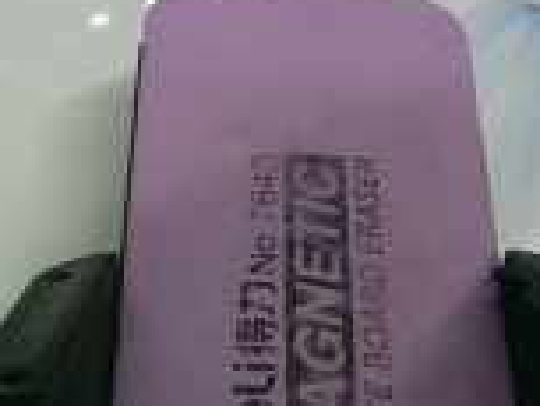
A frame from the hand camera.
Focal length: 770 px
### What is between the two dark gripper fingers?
A purple board eraser

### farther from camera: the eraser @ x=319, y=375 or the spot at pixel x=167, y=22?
the spot at pixel x=167, y=22

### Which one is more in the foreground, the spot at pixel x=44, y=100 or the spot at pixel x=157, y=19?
the spot at pixel x=157, y=19

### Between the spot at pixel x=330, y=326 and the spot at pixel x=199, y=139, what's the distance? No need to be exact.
1 inch

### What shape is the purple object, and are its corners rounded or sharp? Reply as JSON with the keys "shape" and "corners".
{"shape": "rectangle", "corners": "rounded"}

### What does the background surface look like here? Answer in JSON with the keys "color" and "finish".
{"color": "white", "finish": "glossy"}

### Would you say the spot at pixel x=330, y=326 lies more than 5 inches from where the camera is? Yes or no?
no

